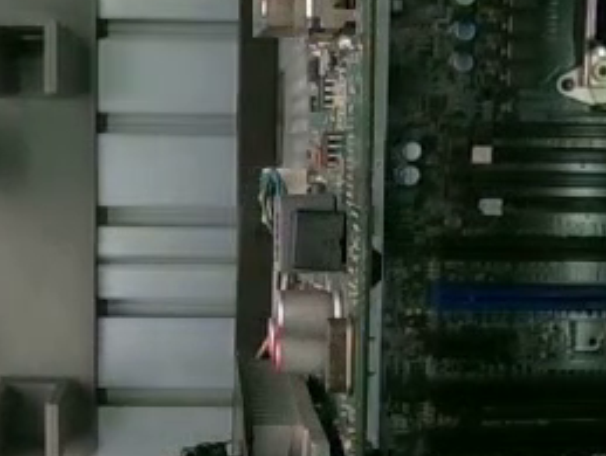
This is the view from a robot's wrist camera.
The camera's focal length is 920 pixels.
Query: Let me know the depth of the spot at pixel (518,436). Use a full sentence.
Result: The camera is separated from the spot at pixel (518,436) by 39.7 cm.
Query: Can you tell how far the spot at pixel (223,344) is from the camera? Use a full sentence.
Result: The distance between the lens and the spot at pixel (223,344) is 40.1 cm.
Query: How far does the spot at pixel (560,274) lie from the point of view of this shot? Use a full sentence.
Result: The distance between the lens and the spot at pixel (560,274) is 39.1 cm.
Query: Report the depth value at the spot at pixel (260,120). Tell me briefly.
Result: The depth at the spot at pixel (260,120) is 37.7 cm.
